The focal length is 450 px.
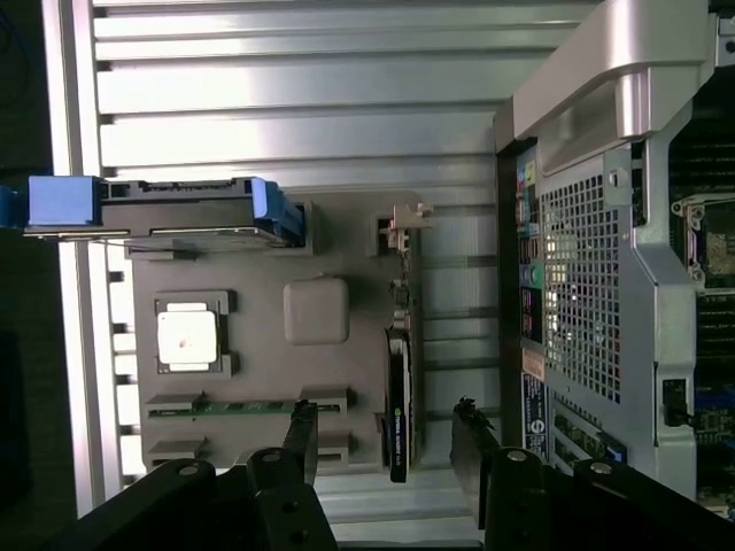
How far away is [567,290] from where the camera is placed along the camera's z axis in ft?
0.86

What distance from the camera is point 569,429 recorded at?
0.974 ft

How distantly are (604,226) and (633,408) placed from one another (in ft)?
0.28

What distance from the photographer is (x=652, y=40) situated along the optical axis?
179 millimetres

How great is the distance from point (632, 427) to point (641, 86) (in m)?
0.15

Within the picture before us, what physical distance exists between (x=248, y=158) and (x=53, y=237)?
0.17 meters

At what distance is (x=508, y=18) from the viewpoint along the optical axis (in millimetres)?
340

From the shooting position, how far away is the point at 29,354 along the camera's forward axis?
119.2cm

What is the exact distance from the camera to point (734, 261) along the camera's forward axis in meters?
0.33

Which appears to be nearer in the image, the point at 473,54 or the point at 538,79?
the point at 538,79

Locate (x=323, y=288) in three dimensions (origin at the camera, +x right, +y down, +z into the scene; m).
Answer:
(-0.019, 0.004, 0.202)

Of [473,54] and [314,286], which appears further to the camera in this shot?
[473,54]

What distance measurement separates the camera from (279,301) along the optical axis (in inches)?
13.39

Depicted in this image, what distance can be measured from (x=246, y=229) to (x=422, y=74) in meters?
0.22

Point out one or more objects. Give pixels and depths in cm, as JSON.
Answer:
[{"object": "gpu", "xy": [397, 402], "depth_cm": 27.1}]

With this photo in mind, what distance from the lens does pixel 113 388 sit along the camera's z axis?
1.140 ft

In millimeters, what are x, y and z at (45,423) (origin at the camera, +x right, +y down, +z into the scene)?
(-859, 381, 1195)

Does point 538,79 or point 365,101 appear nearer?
point 538,79
